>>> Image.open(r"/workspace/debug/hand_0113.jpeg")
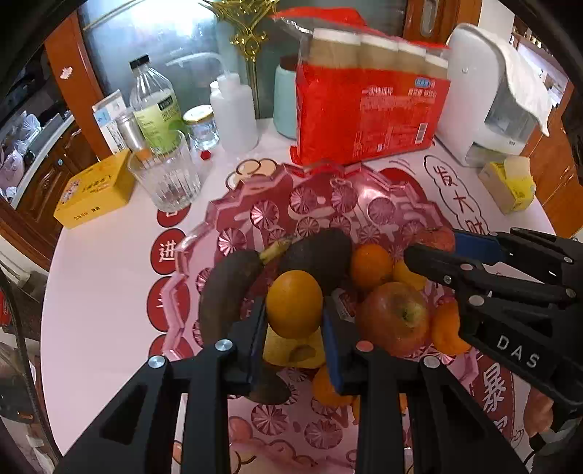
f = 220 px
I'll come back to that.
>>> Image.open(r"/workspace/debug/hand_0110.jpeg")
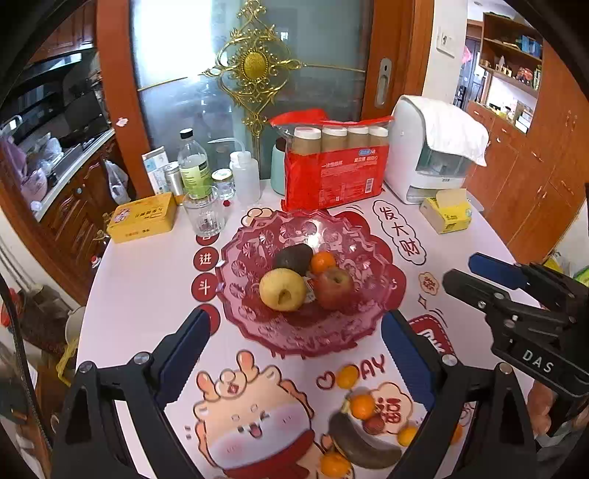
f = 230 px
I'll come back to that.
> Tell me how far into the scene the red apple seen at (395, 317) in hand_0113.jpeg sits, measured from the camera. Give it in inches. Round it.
6 inches
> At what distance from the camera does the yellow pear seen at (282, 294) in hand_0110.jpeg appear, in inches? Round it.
13 inches
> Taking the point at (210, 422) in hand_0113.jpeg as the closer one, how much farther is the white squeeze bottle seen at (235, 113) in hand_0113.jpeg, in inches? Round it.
9 inches
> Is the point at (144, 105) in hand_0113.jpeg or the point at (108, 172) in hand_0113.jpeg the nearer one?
The point at (144, 105) in hand_0113.jpeg
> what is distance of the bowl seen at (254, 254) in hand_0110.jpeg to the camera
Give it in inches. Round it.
16 inches
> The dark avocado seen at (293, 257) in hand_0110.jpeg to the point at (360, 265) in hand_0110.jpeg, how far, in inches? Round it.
5 inches
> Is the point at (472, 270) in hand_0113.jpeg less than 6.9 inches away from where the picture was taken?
Yes
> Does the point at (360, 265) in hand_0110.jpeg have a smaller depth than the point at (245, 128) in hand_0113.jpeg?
No
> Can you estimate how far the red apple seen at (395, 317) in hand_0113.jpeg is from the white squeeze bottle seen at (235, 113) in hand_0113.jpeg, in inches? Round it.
12 inches
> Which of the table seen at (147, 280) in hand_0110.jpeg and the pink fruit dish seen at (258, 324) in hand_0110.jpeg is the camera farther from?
The table
